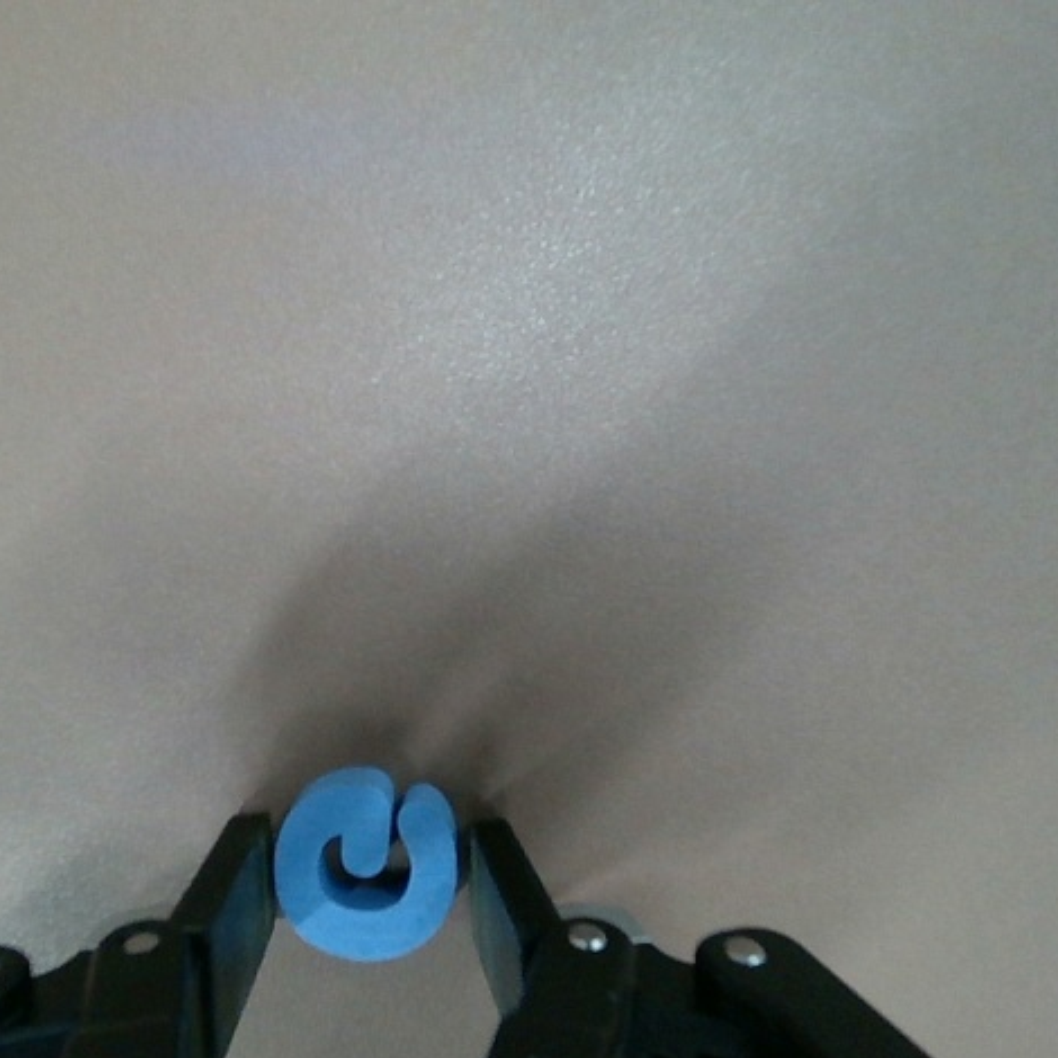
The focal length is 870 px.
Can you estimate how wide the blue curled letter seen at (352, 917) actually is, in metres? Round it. approx. 0.03 m
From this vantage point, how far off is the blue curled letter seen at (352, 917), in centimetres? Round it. approx. 15 cm
